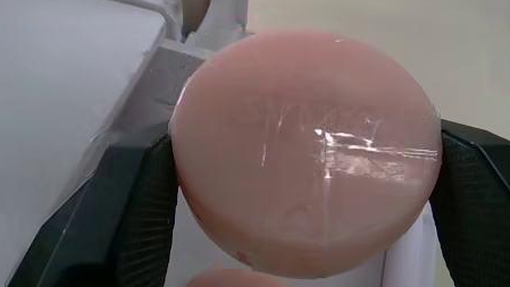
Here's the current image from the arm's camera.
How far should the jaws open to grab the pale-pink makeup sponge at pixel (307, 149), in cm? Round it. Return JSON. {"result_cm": 5}
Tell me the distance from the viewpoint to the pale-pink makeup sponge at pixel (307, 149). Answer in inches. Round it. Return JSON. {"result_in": 3}
